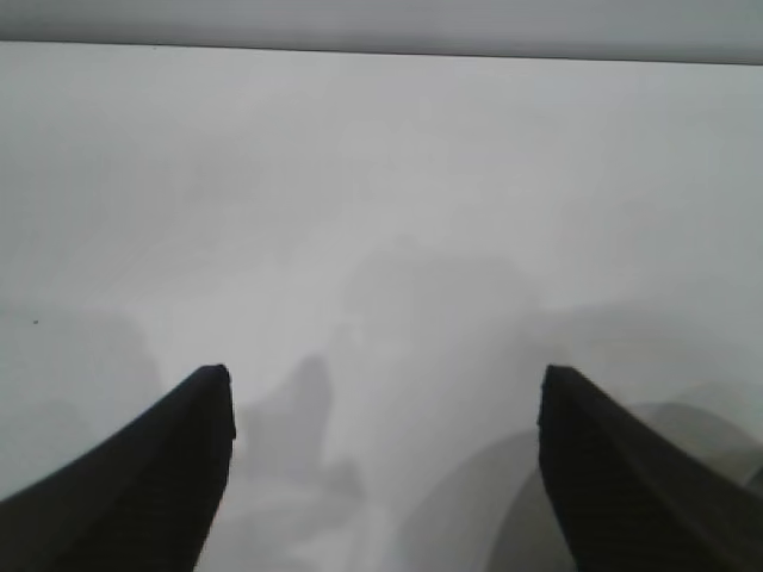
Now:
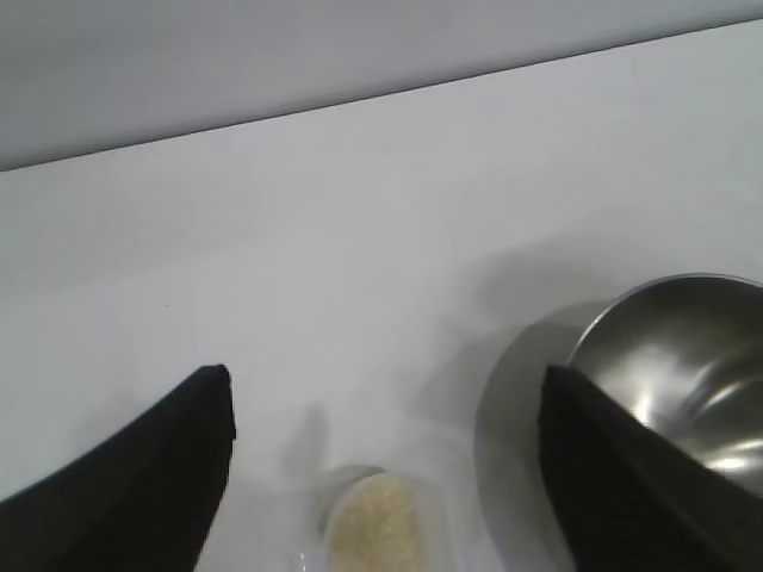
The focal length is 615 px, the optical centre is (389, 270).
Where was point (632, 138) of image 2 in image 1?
[715, 192]
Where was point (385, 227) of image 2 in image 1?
[395, 251]
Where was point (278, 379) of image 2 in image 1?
hidden
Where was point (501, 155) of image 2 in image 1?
[560, 179]
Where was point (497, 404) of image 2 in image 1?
[513, 545]
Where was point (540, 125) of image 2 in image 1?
[613, 150]
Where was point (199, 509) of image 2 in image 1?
on the gripper
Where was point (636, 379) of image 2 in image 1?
hidden
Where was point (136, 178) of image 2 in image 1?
[12, 95]
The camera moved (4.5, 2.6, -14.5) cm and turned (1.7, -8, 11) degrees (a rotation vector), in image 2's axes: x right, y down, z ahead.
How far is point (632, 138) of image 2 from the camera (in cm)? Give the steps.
Match in image 1: (715, 192)
Lens distortion: small
Without the rotation = (715, 192) rotated by (-1.7, 8, -11) degrees = (810, 130)
Disparity in x = 810 - 632 = 178 px
Pixels from centre = 810 - 389 = 421 px
Depth = (focal length * move right - pixels from centre * move ahead) / disparity = (615 * 4.5 - 421 * (-14.5)) / 178 = (2767.5 - (-6104.5)) / 178 = 8872 / 178 = 49.8 cm
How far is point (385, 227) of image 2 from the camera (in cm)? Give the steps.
Match in image 1: (395, 251)
Lens distortion: small
Without the rotation = (395, 251) rotated by (-1.7, 8, -11) degrees = (479, 260)
Disparity in x = 479 - 385 = 94 px
Pixels from centre = 479 - 389 = 90 px
Depth = (focal length * move right - pixels from centre * move ahead) / disparity = (615 * 4.5 - 90 * (-14.5)) / 94 = (2767.5 - (-1305)) / 94 = 4072.5 / 94 = 43.3 cm
